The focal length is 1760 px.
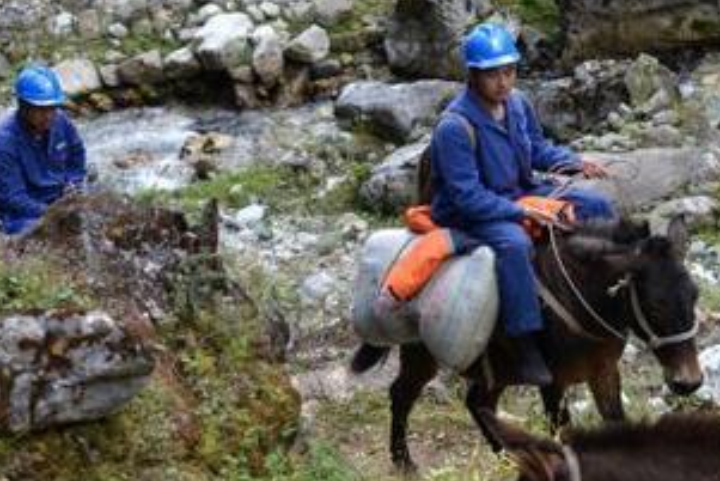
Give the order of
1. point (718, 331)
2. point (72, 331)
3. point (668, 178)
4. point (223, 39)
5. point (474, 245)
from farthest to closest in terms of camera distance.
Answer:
point (223, 39) > point (668, 178) > point (718, 331) > point (474, 245) > point (72, 331)

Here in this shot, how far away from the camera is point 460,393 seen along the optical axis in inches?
440

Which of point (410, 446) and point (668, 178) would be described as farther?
point (668, 178)

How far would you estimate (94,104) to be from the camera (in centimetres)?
1849

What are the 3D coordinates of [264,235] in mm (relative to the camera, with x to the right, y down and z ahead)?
(-818, -39, 15145)

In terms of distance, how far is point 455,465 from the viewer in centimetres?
979

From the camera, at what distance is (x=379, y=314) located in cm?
938

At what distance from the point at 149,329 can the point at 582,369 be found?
8.77 ft

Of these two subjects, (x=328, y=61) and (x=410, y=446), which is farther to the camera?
(x=328, y=61)

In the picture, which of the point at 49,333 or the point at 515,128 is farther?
the point at 515,128

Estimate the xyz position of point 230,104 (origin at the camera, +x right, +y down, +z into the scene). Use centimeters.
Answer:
(-133, -140, 1826)

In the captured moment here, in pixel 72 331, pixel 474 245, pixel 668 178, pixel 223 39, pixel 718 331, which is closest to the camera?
pixel 72 331

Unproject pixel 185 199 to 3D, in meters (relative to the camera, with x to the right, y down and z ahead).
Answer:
(-1.55, -0.36, 15.73)

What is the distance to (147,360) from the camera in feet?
23.3

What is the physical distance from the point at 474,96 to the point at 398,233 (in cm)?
95

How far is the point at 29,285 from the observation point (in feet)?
24.9

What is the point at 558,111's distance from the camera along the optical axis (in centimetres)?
1656

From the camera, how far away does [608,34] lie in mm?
17761

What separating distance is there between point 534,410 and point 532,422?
566mm

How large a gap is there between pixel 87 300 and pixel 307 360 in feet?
15.5

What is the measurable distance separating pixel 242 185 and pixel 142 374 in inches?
354

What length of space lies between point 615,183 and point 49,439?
27.0ft

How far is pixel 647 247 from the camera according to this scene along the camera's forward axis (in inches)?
350
